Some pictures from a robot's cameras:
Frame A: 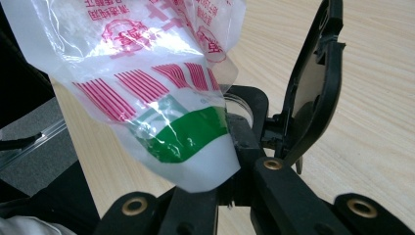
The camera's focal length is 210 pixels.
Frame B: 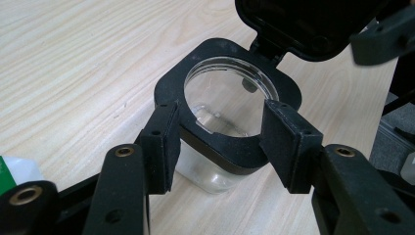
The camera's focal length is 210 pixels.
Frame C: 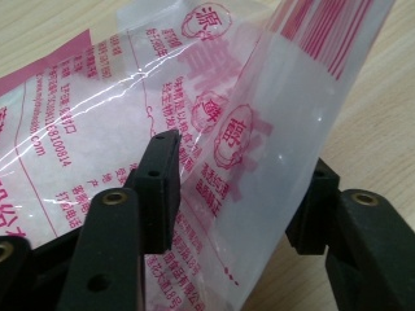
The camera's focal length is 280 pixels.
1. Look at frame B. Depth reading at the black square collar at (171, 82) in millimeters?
about 105 millimeters
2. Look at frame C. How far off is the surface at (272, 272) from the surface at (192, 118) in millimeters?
about 64 millimeters
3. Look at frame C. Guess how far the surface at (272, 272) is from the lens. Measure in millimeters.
about 99 millimeters
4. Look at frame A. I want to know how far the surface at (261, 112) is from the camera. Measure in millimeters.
about 157 millimeters
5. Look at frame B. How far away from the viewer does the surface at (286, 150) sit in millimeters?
about 81 millimeters
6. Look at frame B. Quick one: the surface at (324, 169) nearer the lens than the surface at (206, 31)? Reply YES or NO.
YES
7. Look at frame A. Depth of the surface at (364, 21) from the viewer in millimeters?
about 295 millimeters
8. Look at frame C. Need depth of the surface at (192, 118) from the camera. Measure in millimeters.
about 110 millimeters
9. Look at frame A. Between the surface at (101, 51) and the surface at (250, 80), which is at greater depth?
the surface at (250, 80)
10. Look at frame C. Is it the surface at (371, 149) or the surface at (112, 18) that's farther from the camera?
the surface at (112, 18)
